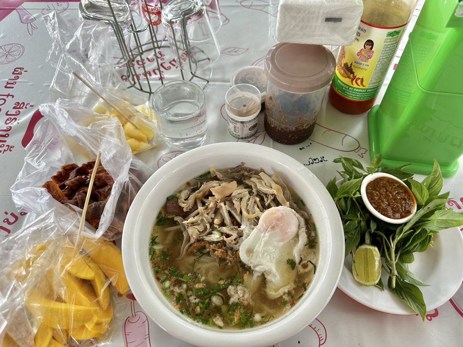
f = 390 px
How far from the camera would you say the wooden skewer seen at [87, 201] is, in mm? 416 millimetres
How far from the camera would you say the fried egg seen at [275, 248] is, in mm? 438 millimetres
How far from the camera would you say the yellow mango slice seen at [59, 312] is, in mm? 389 millimetres
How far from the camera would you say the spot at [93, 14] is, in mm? 525 millimetres
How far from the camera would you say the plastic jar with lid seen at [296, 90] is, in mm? 455 millimetres
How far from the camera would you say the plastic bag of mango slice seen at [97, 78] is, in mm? 515 millimetres
